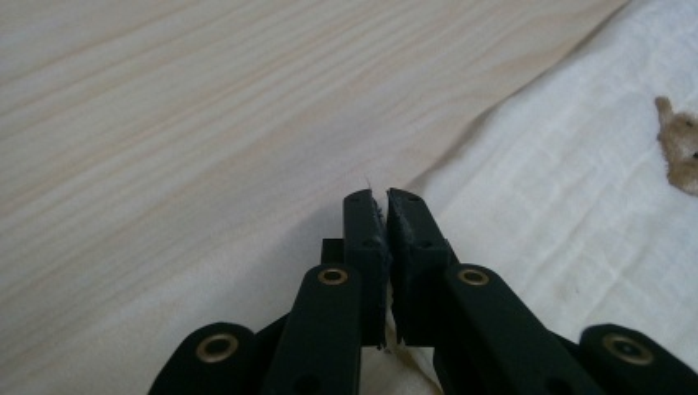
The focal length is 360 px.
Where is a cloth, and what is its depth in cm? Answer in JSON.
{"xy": [577, 204], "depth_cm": 12.4}
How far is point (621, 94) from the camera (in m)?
0.145
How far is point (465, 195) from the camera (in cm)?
12.5
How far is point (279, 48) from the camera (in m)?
0.149
